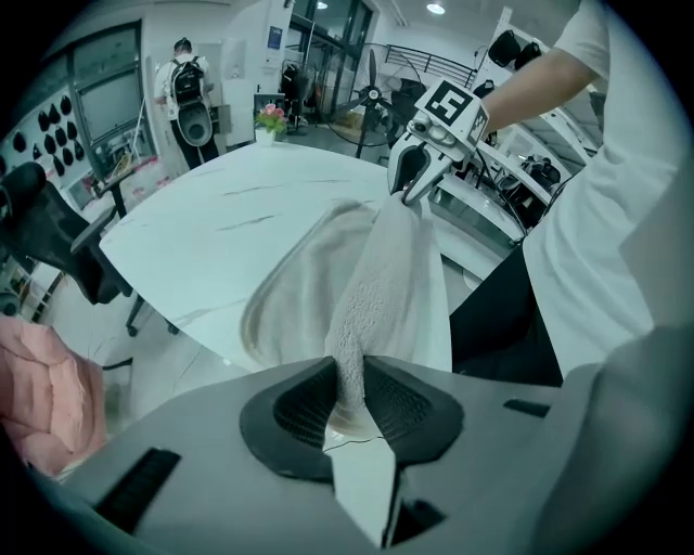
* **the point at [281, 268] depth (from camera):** 7.6 in
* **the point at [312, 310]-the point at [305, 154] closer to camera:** The point at [312, 310]
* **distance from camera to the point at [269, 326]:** 5.9 in
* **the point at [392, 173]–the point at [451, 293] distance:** 51.9 in
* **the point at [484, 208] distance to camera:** 40.2 in
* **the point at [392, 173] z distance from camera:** 9.6 in
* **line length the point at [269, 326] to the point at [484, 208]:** 61.6 in
